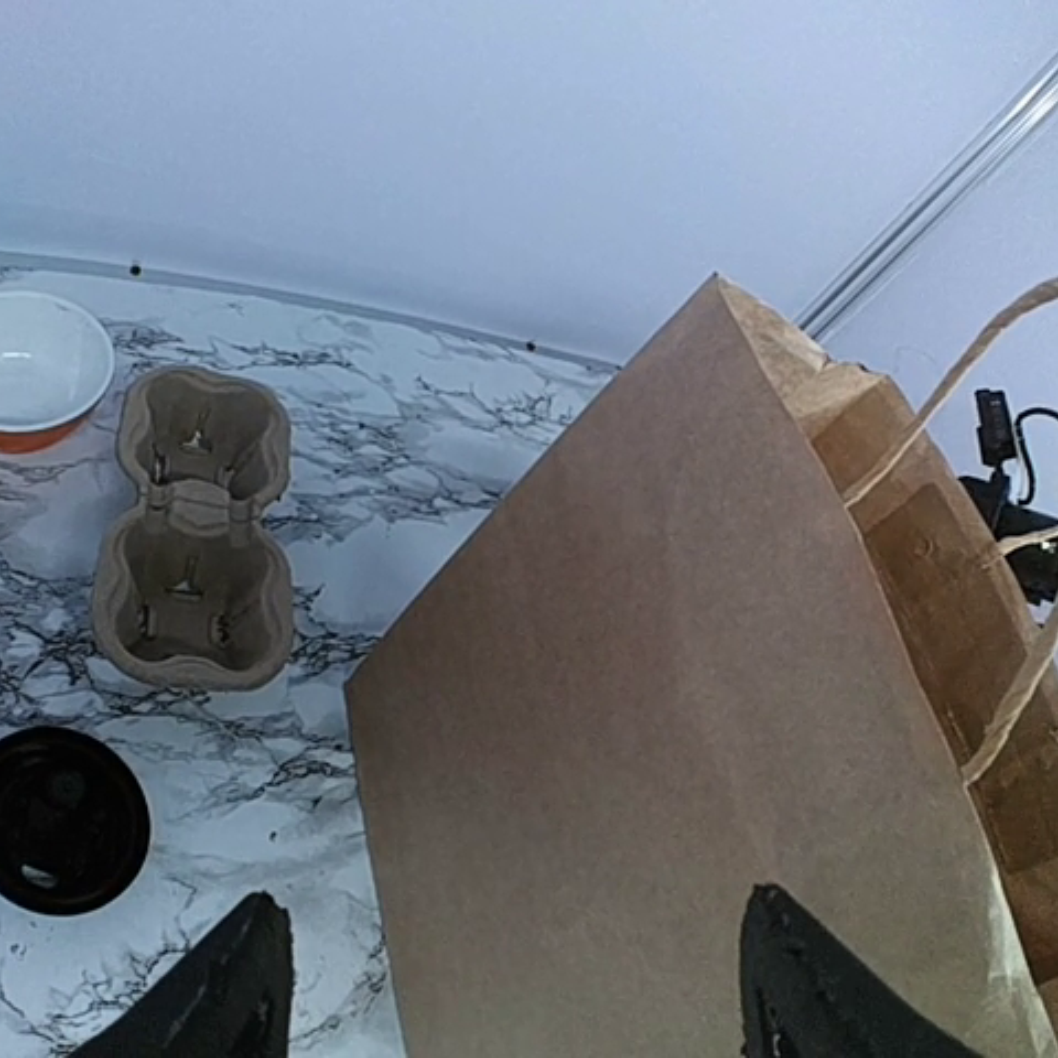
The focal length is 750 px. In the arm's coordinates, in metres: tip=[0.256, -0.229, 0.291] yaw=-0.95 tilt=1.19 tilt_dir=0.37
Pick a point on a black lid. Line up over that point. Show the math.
Black lid: pixel (56, 821)
Going straight down, the gripper lands at: (194, 994)
Offset right in the image ≈ -0.080 m
Offset up in the image ≈ 0.066 m
Image right, in the arm's axes = (cos(yaw), sin(yaw)) = (cos(-0.95), sin(-0.95)) = (0.582, -0.813)
Image up, in the arm's axes = (-sin(yaw), cos(yaw)) = (0.813, 0.582)
Move = offset right × image right + offset up × image up = -0.080 × (0.582, -0.813) + 0.066 × (0.813, 0.582) = (0.007, 0.103) m
New position = tip + move = (0.256, -0.229) + (0.007, 0.103) = (0.263, -0.126) m
Length of the move = √(0.007² + 0.103²) = 0.103 m
Lined up before moving (within 0.02 m)? 0.103 ≥ 0.02, so no
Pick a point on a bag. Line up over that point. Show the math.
Bag: pixel (682, 684)
Going straight down, the gripper lands at: (194, 994)
Offset right in the image ≈ 0.079 m
Offset up in the image ≈ 0.078 m
Image right, in the arm's axes = (cos(yaw), sin(yaw)) = (cos(-0.95), sin(-0.95)) = (0.582, -0.813)
Image up, in the arm's axes = (-sin(yaw), cos(yaw)) = (0.813, 0.582)
Move = offset right × image right + offset up × image up = 0.079 × (0.582, -0.813) + 0.078 × (0.813, 0.582) = (0.109, -0.019) m
New position = tip + move = (0.256, -0.229) + (0.109, -0.019) = (0.365, -0.248) m
Length of the move = √(0.109² + (-0.019)²) = 0.111 m
Lined up before moving (within 0.02 m)? 0.111 ≥ 0.02, so no
